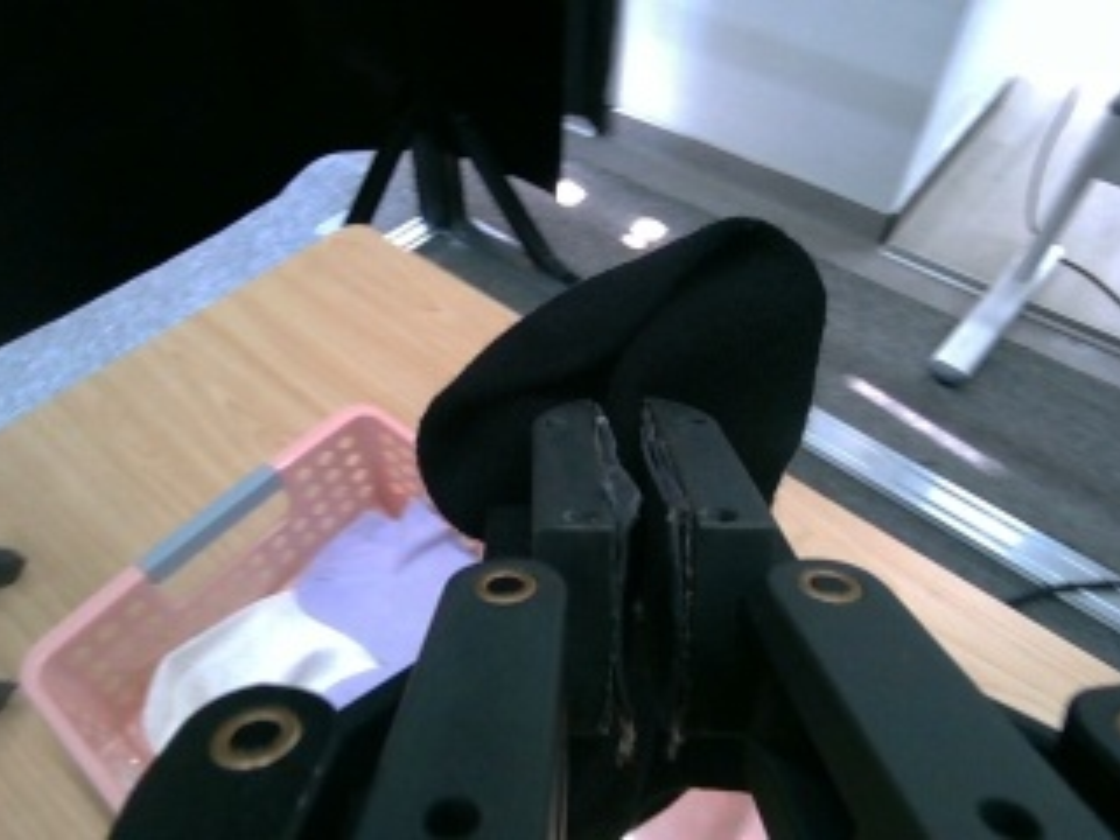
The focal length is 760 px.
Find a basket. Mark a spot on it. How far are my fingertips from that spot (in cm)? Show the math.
Where the fingertips would meet: at (612, 463), depth ≈ 11.2 cm
Basket: at (344, 474), depth ≈ 44.7 cm
Ahead = object depth - fingertip depth = 44.7 - 11.2 = 33.5 cm
Right of the fingertips ≈ -13.0 cm
Down from the fingertips ≈ 2.6 cm
Straight-line distance = √(ahead² + right² + down²) = √(33.5² + (-13.0)² + 2.6²) = 36.0 cm
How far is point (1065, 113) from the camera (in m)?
1.97
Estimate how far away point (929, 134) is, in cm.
149.3
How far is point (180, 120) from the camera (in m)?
1.06
